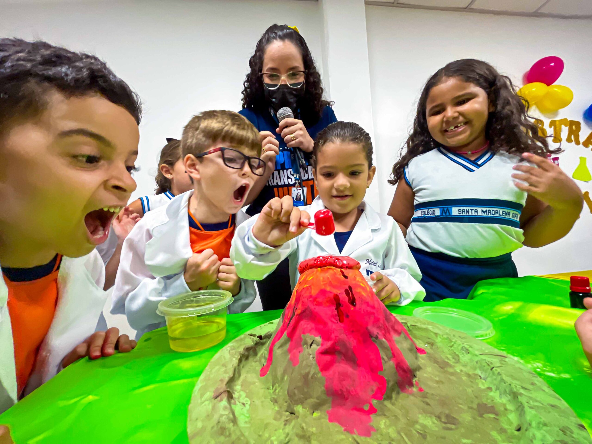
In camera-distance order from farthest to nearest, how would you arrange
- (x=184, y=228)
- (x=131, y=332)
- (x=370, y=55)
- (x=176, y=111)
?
(x=370, y=55) → (x=176, y=111) → (x=131, y=332) → (x=184, y=228)

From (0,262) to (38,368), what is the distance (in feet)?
0.82

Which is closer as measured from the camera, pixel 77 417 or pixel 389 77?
pixel 77 417

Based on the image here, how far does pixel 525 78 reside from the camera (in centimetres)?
169

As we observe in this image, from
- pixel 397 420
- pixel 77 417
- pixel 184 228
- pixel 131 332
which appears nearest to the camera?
pixel 397 420

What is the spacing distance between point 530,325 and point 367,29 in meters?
1.82

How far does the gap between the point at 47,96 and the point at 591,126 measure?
2579mm

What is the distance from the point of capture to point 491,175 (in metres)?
0.88

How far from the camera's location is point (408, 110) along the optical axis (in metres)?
1.67

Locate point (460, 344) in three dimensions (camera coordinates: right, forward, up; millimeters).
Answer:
(279, 438, -208)

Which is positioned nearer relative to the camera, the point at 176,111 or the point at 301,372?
the point at 301,372

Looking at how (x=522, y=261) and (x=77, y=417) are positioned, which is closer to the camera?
(x=77, y=417)

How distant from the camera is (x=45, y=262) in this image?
1.41 ft

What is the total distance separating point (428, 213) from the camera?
0.96m

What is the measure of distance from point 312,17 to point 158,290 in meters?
1.69

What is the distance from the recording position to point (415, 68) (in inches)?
65.8

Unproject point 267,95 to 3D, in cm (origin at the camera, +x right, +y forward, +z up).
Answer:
(-10, 90, 44)

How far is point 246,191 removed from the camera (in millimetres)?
762

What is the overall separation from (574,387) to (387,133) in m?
1.54

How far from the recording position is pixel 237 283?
0.79m

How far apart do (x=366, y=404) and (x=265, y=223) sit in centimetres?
44

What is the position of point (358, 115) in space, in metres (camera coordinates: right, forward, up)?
(0.38, 1.58, 0.65)

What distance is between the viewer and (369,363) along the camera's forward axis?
0.36m
